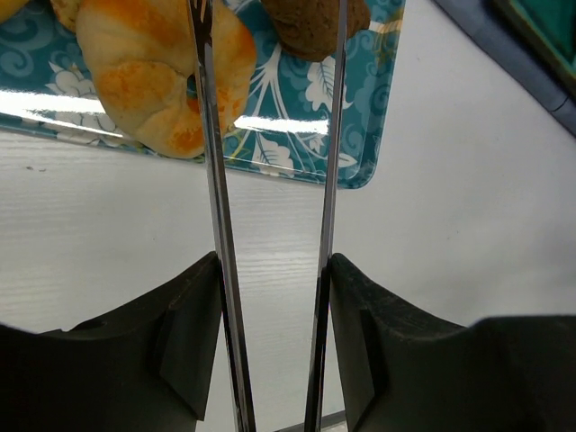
| more distant: the brown croissant @ (306, 22) or the orange croissant @ (144, 72) | the brown croissant |
| depth at the teal tray @ (353, 135) | 31.2 centimeters |
| the surface at (35, 397)-to-surface at (241, 193) depth gap | 23.8 centimeters |
| the surface at (247, 56) distance to camera | 23.3 centimeters |
| sensor-to-surface at (499, 120) distance | 39.0 centimeters |
| the surface at (286, 17) observed depth | 22.1 centimeters |
